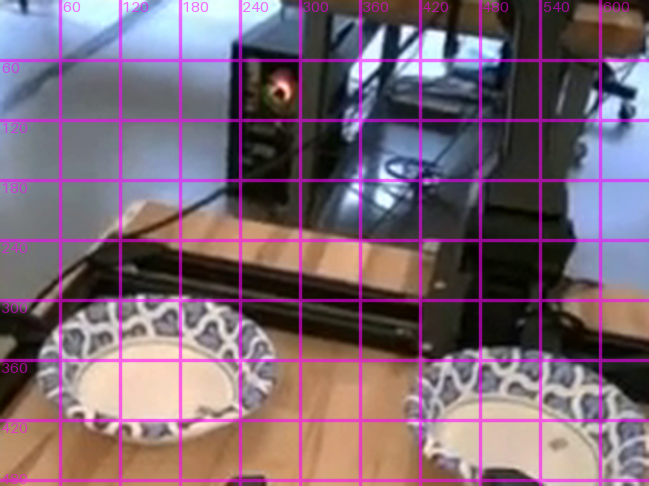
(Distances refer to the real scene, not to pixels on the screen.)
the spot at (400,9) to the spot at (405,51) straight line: 169 centimetres.
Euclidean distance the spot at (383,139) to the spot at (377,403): 253 centimetres.
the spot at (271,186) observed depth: 303 centimetres.
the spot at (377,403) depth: 76 centimetres.
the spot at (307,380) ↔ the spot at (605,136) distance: 328 centimetres.
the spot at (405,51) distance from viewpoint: 374 centimetres.
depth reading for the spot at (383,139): 323 centimetres.
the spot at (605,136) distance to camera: 380 centimetres.
